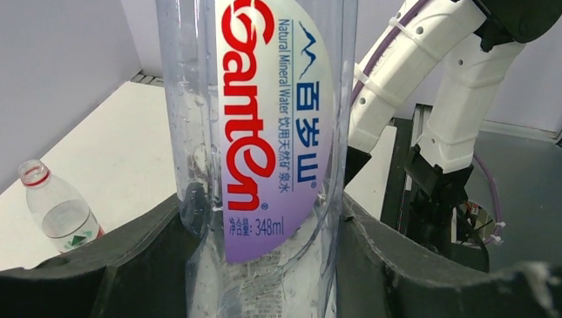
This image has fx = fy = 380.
Q: Distance of the spot at [555, 92] relative to the spot at [561, 90]? [mm]
A: 11mm
Q: Check: the spot at [321, 68] nearer than 120mm to camera? (yes/no)
A: yes
Q: Need depth of the spot at [83, 225] from the camera. [mm]
A: 511mm
Q: From where the camera sits, does the spot at [40, 11] lie nearer than the spot at [298, 182]? (yes/no)
A: no
